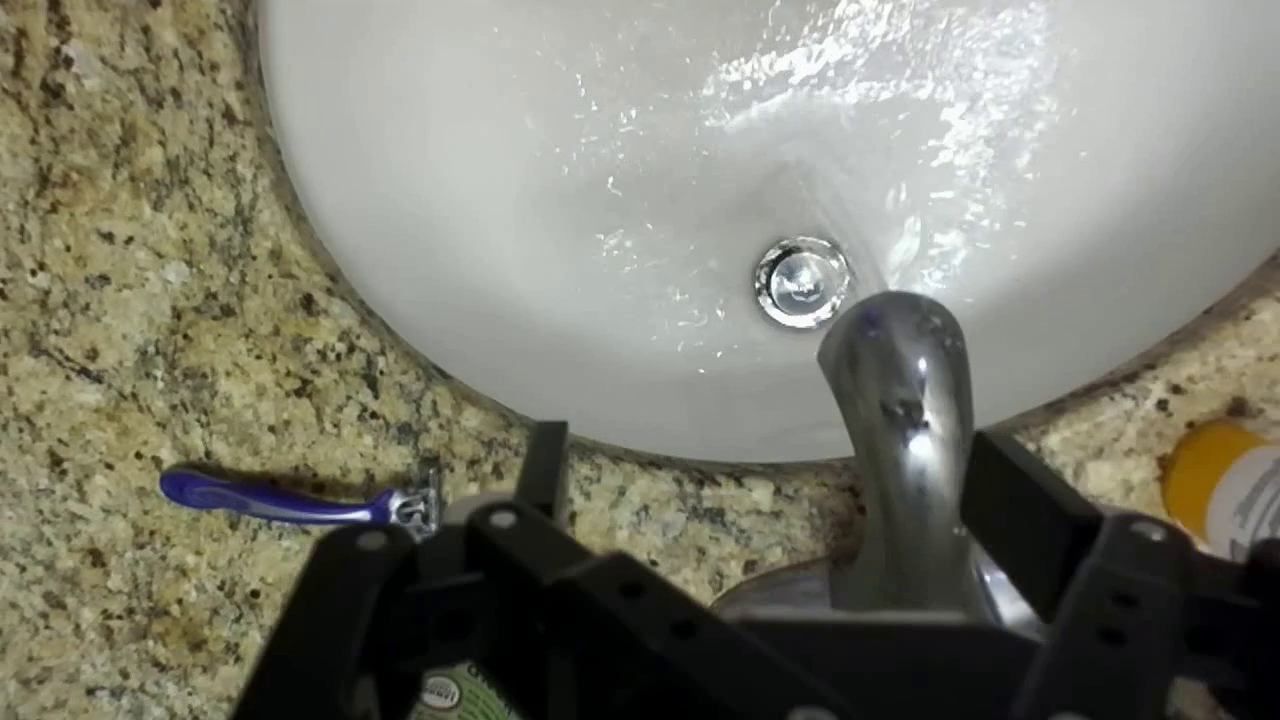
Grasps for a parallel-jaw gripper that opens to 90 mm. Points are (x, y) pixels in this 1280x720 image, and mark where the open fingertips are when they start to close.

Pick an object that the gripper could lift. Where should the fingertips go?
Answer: [[294, 453], [306, 529]]

